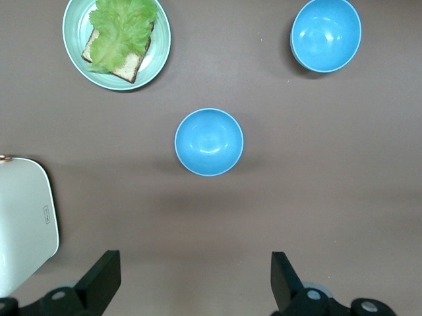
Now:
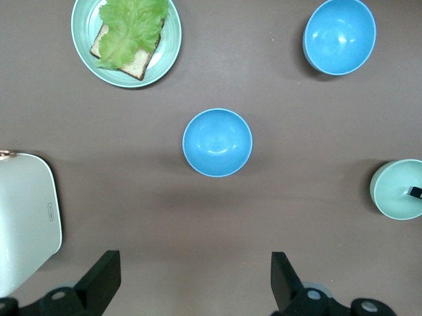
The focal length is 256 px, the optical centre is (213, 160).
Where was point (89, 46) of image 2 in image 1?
[80, 51]
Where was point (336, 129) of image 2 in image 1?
[327, 125]
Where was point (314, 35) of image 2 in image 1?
[301, 34]
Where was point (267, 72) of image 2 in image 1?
[256, 72]
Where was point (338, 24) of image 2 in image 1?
[324, 22]
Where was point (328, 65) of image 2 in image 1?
[317, 63]
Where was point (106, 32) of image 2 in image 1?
[97, 37]
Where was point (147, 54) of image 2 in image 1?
[138, 57]
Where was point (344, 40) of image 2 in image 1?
[331, 38]
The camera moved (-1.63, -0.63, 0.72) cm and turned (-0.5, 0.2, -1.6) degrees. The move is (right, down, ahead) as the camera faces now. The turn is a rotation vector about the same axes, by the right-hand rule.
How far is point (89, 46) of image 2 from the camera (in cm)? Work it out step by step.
Same point in image 1: (80, 51)
Lens distortion: small
Corrected for the turn = (80, 51) rotated by (0.5, -0.2, 1.6) degrees = (81, 44)
Shift in x = 81 - 89 = -8 px, too small to triangulate
Depth by eye ≈ 48.3 cm
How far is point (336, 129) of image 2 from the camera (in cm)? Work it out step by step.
Same point in image 1: (327, 125)
Lens distortion: small
Corrected for the turn = (327, 125) rotated by (0.5, -0.2, 1.6) degrees = (327, 126)
Shift in x = 327 - 336 = -9 px, too small to triangulate
Depth by eye ≈ 55.4 cm
